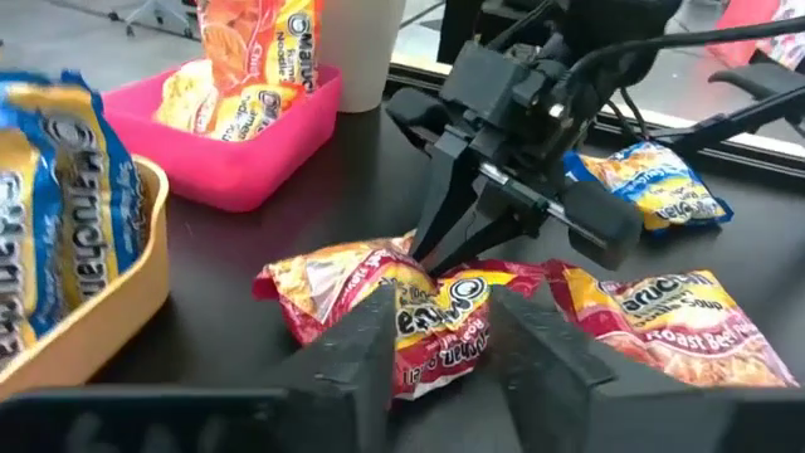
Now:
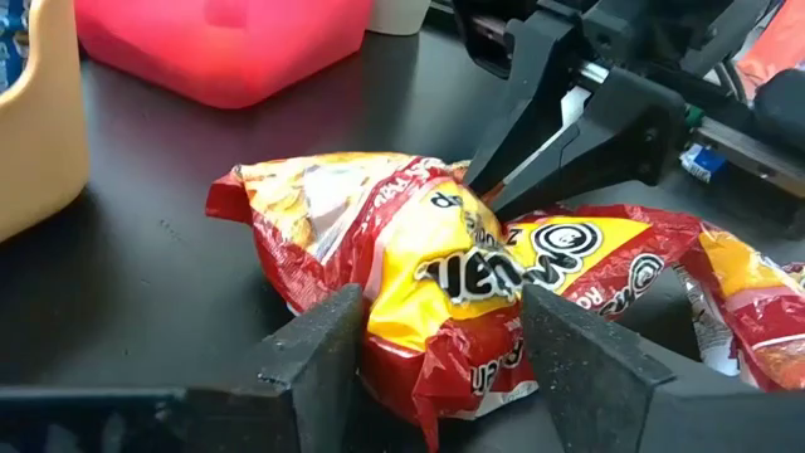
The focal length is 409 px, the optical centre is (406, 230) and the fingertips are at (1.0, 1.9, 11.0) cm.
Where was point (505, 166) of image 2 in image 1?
[435, 237]
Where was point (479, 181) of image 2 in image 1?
[421, 248]
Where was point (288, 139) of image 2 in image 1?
[287, 226]
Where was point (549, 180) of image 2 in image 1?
[461, 248]
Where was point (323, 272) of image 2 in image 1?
[322, 327]
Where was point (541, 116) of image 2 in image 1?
[456, 201]
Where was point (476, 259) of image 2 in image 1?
[403, 315]
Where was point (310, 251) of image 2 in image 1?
[314, 316]
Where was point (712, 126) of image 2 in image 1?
[555, 207]
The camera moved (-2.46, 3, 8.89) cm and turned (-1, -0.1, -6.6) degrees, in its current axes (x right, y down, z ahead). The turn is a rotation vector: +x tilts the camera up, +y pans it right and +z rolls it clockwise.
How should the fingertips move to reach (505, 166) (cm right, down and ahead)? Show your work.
Same point in image 1: (435, 237)
Lens distortion: small
Without the rotation = (435, 237) rotated by (1, 0.1, 6.6) degrees = (435, 233)
Parallax in x = 435 − 505 = -70 px
Pixels from centre = 435 − 406 = 29 px
Depth = (focal length × move right − pixels from centre × move ahead) / parallax = (409 × (-2.46) − 29 × 8.89) / (-70) = (-1006.14 − 257.81) / (-70) = -1263.95 / (-70) = 18.1 cm
Right of the camera = (x − centre x) × depth / focal length = (505 − 406) × 18.1 / 409 = 4.4 cm
Down from the camera = (y − centre y) × depth / focal length = (166 − 230) × 18.1 / 409 = -2.8 cm
Offset = (right, down, depth) − fingertips = (4.4, -2.8, 18.1) − (1.0, 1.9, 11.0) = (3.4, -4.7, 7.1) cm
Between the fingers? no
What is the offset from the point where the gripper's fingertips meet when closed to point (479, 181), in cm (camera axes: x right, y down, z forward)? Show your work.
Same point in image 1: (421, 248)
Lens distortion: small
Without the rotation = (421, 248) rotated by (1, 0.1, 6.6) degrees = (420, 243)
Parallax in y = 243 − 181 = 62 px
Pixels from centre = 243 − 230 = 13 px
Depth = (focal length × move down − pixels from centre × move ahead) / parallax = (409 × 3 − 13 × 8.89) / 62 = (1227 − 115.57) / 62 = 1111.43 / 62 = 17.9 cm
Right of the camera = (x − centre x) × depth / focal length = (479 − 406) × 17.9 / 409 = 3.2 cm
Down from the camera = (y − centre y) × depth / focal length = (181 − 230) × 17.9 / 409 = -2.1 cm
Offset = (right, down, depth) − fingertips = (3.2, -2.1, 17.9) − (1.0, 1.9, 11.0) = (2.2, -4.0, 6.9) cm
Between the fingers? no
